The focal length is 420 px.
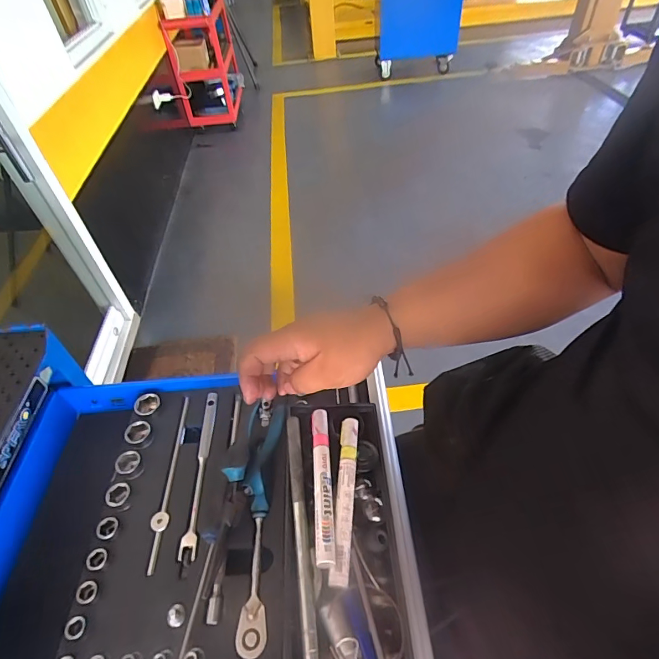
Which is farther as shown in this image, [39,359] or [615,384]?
[39,359]

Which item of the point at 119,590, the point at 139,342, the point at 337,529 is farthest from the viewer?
the point at 139,342

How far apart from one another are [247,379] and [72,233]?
5.062 feet

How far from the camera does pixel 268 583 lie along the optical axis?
0.372 meters

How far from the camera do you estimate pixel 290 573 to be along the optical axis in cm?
37.0

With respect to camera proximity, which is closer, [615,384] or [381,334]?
[615,384]

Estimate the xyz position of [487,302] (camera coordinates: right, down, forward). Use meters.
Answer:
(0.146, -0.025, 0.385)

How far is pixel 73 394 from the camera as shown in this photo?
51.7 centimetres

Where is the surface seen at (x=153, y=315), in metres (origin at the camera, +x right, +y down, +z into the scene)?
(-0.793, -0.061, 1.880)

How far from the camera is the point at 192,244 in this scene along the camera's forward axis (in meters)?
2.285

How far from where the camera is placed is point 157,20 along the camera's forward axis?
223.1cm

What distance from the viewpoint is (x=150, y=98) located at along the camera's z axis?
7.944ft

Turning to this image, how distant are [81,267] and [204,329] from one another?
0.663 metres

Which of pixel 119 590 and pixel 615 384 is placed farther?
pixel 119 590

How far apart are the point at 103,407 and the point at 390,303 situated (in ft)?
1.324

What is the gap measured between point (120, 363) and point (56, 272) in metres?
0.773

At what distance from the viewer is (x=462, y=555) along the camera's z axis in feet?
1.191

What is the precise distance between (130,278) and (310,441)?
6.502 feet

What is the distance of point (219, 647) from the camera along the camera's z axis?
345mm

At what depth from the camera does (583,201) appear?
0.372 m

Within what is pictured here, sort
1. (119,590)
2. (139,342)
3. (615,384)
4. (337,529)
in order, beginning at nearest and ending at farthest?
(615,384) < (337,529) < (119,590) < (139,342)

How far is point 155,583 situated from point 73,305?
2203 mm

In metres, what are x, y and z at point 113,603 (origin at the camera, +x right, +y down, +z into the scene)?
(-0.191, 0.242, 0.368)
